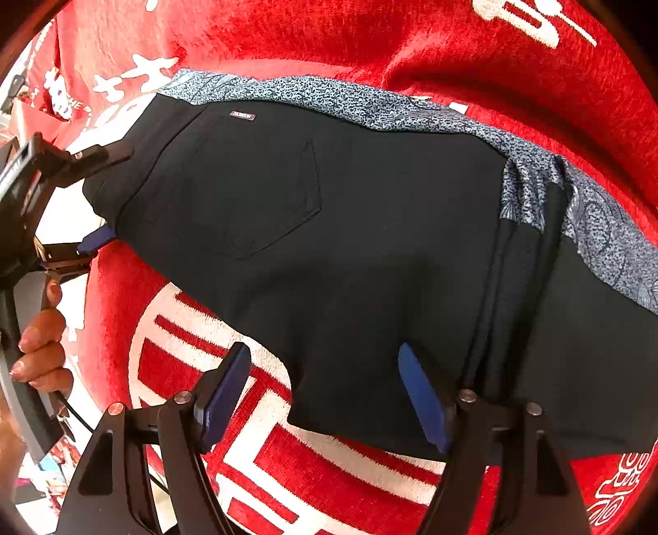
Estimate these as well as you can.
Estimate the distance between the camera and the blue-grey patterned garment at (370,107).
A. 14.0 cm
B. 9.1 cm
A. 14.0 cm
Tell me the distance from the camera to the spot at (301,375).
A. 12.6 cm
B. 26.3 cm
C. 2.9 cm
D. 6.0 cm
A. 12.6 cm
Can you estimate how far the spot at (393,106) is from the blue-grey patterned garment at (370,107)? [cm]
1.6 cm.
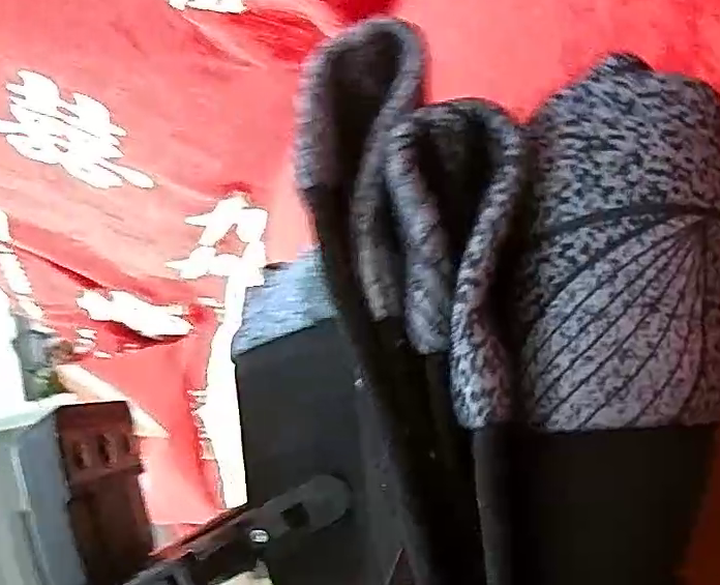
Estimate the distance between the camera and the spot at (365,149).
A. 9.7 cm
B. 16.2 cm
A. 9.7 cm
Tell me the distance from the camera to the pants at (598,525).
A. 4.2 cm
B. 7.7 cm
B. 7.7 cm
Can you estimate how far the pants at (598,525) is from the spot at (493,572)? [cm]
1.7 cm.
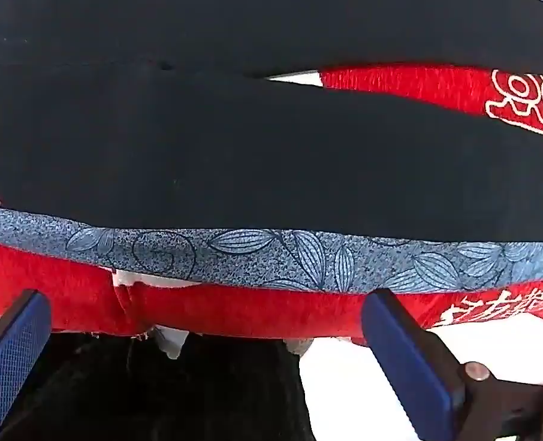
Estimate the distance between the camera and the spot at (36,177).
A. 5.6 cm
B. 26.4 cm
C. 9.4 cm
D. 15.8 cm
B. 26.4 cm
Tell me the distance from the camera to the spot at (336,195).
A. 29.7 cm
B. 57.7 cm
A. 29.7 cm
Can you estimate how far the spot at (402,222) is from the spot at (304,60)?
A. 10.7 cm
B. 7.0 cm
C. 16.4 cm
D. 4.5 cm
C. 16.4 cm
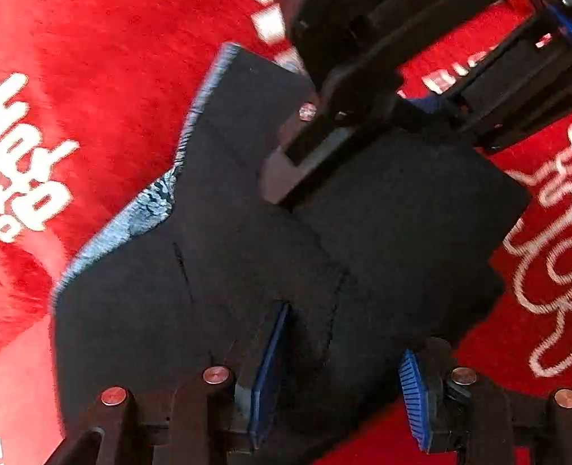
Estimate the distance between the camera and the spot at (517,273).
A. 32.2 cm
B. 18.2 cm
B. 18.2 cm
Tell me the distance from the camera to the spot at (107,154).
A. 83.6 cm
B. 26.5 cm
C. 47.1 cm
B. 26.5 cm
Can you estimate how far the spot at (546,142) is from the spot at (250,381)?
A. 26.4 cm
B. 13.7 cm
A. 26.4 cm
